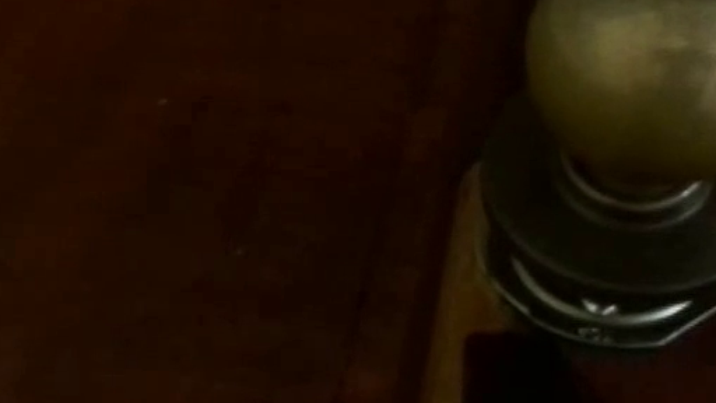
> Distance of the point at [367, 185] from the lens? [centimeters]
The point at [367, 185] sits 29 centimeters from the camera.
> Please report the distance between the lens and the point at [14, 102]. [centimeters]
The z-distance from the camera to the point at [14, 102] is 32 centimeters.
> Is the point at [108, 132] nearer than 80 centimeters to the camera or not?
yes
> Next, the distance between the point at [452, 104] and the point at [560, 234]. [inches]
The segment joining the point at [452, 104] and the point at [560, 234] has a length of 4 inches.
